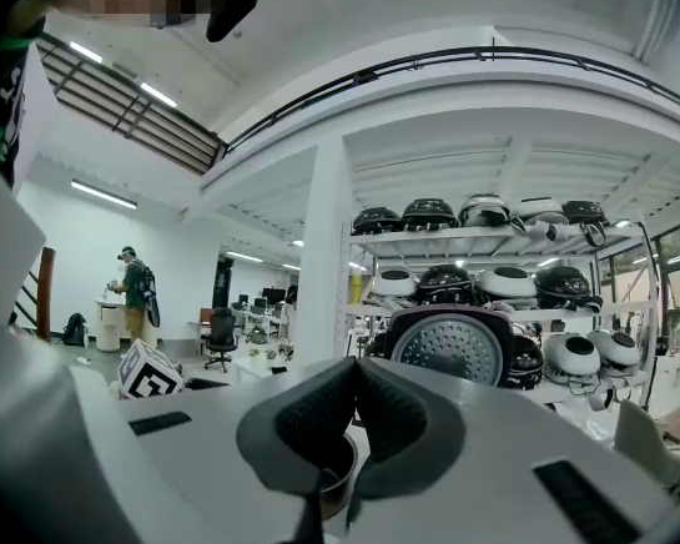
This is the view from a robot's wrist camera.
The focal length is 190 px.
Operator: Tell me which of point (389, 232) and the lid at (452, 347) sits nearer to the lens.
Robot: The lid at (452, 347).
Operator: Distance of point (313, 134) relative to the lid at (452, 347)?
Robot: Approx. 1.74 m.
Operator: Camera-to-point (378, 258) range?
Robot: Approx. 1.68 m.
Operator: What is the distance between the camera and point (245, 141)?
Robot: Approx. 2.53 m.
